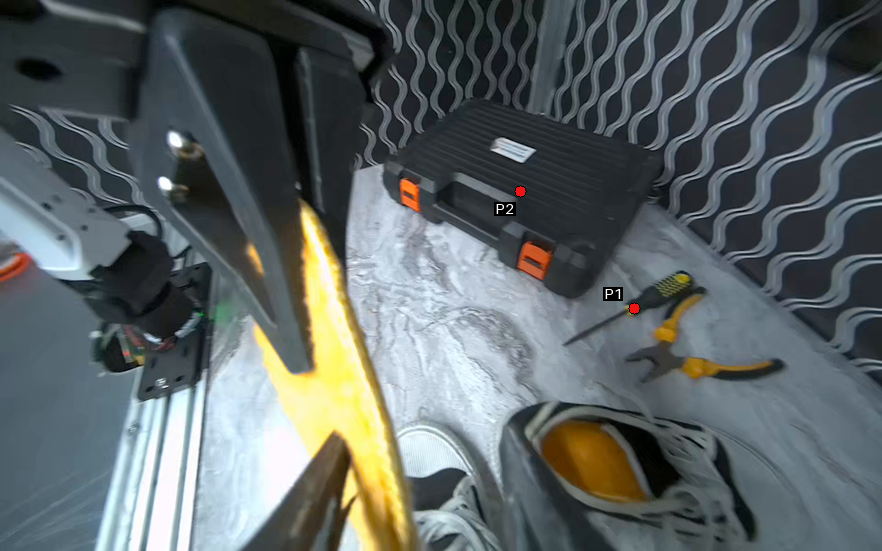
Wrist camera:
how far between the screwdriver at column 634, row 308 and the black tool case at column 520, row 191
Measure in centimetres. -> Approximately 20.9 cm.
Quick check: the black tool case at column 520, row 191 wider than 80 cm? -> No.
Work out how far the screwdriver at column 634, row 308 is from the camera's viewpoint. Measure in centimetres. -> Approximately 39.6 cm.
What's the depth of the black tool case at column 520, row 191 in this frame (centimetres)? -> Approximately 45.2 cm.
